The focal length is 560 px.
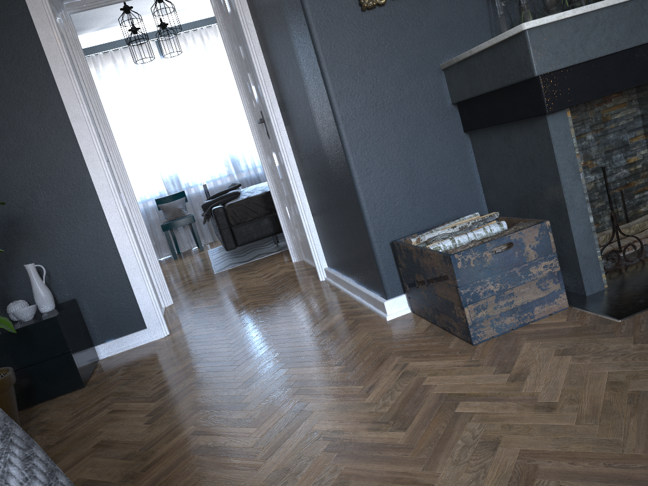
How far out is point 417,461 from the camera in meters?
1.35

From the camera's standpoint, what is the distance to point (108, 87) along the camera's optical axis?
7329mm

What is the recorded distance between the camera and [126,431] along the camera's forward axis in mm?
2069

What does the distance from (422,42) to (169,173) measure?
5.84m

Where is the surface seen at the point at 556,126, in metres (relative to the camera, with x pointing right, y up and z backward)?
(0.79, 0.43, -1.92)

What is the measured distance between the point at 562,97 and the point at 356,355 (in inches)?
45.6

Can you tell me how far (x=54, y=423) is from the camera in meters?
2.40

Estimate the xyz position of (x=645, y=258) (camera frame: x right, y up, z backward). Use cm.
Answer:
(127, -3, -221)

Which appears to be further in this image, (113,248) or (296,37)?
(113,248)

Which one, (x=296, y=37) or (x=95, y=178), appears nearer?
(x=296, y=37)

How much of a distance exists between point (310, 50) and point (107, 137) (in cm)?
225

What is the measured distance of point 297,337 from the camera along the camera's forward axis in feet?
8.40

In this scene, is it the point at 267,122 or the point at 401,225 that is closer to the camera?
the point at 401,225

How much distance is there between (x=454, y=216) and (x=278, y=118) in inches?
53.8

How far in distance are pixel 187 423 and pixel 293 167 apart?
5.96 feet

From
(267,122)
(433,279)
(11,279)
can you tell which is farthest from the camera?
(267,122)

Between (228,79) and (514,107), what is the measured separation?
620 cm

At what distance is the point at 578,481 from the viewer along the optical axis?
3.68 feet

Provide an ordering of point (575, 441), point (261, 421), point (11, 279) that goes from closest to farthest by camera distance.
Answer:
point (575, 441)
point (261, 421)
point (11, 279)

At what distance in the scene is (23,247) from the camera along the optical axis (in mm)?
3119

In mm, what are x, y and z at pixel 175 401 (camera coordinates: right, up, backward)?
(-589, -593, -2225)

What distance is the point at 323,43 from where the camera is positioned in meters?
2.25

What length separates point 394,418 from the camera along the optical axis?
1.58 metres
